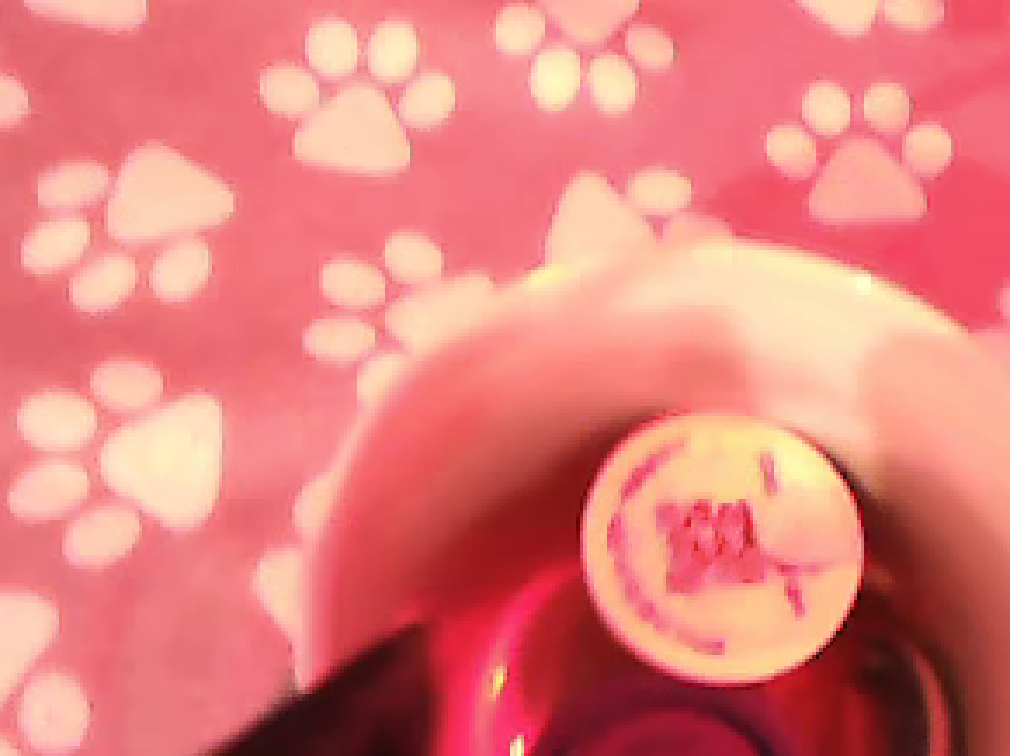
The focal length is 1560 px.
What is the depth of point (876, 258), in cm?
26.9
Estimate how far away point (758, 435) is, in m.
0.197
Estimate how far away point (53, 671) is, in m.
0.222
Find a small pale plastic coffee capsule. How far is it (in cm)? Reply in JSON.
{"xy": [727, 549], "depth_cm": 19.2}
